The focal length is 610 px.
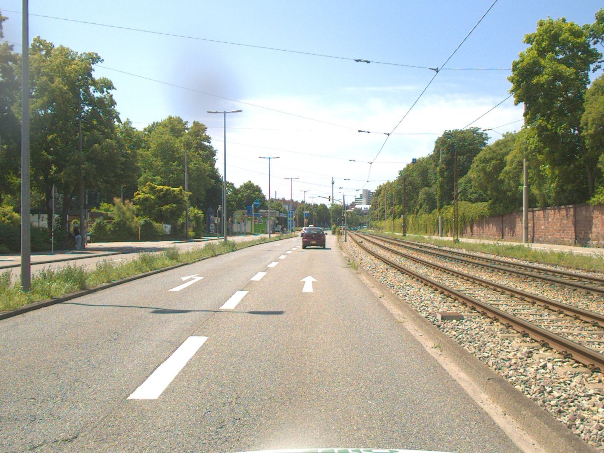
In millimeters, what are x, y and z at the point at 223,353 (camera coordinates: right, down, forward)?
(-912, 1412, 7117)

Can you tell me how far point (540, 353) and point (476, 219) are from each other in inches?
2074

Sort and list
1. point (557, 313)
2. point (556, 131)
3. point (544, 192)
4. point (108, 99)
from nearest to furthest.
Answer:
1. point (557, 313)
2. point (556, 131)
3. point (544, 192)
4. point (108, 99)

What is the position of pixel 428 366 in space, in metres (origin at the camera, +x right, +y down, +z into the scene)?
(1.36, 1.43, 6.51)

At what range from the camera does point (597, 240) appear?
32518mm

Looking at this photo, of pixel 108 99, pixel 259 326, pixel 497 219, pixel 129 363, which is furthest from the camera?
pixel 497 219

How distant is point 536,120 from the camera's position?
40434mm

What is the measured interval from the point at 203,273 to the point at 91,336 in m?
11.6

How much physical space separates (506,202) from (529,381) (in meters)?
47.2

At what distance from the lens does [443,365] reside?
663cm

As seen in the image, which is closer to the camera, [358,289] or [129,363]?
[129,363]

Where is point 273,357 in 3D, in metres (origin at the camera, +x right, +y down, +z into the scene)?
(-0.33, 1.42, 6.92)

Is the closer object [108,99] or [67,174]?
[67,174]

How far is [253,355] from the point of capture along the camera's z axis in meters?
7.03

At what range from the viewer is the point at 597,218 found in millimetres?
32542

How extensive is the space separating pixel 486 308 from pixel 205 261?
17.8m

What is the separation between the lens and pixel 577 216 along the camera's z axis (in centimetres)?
3512

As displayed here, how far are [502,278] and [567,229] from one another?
22364 millimetres

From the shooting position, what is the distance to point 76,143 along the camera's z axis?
1956 inches

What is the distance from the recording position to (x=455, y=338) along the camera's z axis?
7483mm

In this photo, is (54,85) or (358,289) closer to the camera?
(358,289)

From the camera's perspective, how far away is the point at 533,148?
3497cm

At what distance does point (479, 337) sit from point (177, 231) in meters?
67.9
